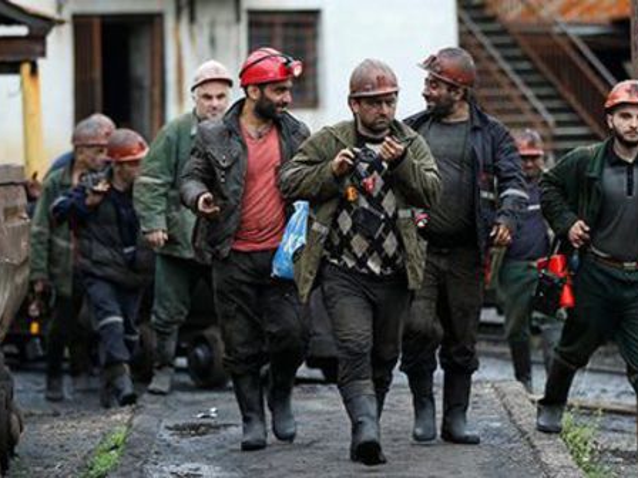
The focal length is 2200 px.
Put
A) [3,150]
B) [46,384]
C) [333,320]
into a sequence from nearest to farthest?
[333,320], [46,384], [3,150]

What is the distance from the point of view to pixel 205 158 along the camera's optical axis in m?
11.7

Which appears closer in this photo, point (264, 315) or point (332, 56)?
point (264, 315)

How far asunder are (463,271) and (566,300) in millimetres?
676

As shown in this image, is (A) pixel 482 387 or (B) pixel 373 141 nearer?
(B) pixel 373 141

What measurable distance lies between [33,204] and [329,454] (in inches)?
269

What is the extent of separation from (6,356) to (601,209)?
900cm

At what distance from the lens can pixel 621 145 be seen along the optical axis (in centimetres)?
1179

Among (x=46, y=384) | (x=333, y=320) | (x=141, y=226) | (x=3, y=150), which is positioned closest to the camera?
(x=333, y=320)

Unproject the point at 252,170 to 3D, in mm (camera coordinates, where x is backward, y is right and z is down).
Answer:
(-11699, -352, -367)

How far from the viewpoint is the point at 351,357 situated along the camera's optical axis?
11.0 m

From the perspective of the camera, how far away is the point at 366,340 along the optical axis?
11.1m

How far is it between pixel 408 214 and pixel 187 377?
21.8 feet

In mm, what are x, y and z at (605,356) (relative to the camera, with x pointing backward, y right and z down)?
(-20673, 2687, 1100)

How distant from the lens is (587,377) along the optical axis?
61.1 ft

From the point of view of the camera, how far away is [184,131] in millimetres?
14573

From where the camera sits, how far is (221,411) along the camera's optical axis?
14085mm

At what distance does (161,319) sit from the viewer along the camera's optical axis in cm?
1516

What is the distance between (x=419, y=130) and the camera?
11.9 metres

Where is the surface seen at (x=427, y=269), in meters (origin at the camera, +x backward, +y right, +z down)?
(-11.79, 0.58, 0.16)

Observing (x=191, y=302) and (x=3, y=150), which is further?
(x=3, y=150)

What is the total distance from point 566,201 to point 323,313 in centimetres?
364

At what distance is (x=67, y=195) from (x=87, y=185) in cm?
27
